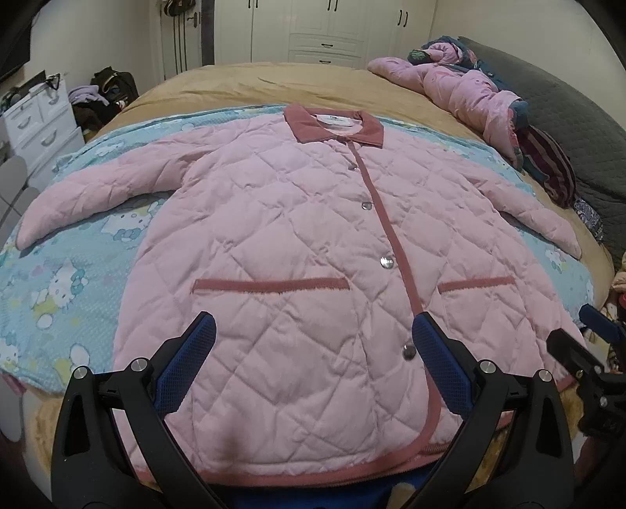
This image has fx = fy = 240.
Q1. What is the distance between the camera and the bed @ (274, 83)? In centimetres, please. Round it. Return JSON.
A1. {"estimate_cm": 81}

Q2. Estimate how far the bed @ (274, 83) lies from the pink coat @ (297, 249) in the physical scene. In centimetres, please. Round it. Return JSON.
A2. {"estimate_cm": 89}

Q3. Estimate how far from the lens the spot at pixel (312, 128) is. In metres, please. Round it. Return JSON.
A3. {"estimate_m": 0.43}

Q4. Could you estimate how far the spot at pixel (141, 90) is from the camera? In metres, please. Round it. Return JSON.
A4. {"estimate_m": 1.84}

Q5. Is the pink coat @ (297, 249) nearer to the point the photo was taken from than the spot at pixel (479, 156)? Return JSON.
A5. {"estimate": true}

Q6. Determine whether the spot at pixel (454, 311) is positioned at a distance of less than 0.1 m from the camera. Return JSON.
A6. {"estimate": false}

